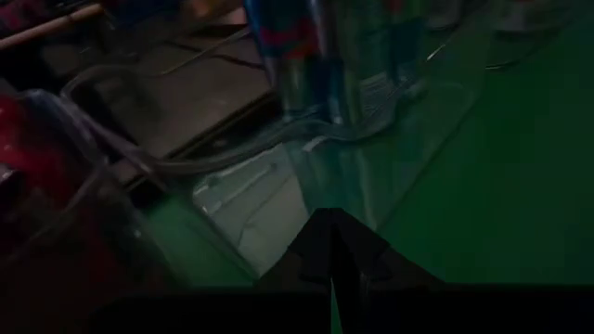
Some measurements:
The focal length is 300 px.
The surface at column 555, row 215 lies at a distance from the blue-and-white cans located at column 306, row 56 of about 6.9 inches.
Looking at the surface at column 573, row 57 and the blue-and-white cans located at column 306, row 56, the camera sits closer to the blue-and-white cans located at column 306, row 56.
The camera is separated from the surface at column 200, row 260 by 7.5 inches.
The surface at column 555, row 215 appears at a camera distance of 6.0 inches.
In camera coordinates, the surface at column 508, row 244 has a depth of 5.8 inches.
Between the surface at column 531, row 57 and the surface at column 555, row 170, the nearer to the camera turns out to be the surface at column 555, row 170.
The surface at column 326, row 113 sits 9.2 inches from the camera.
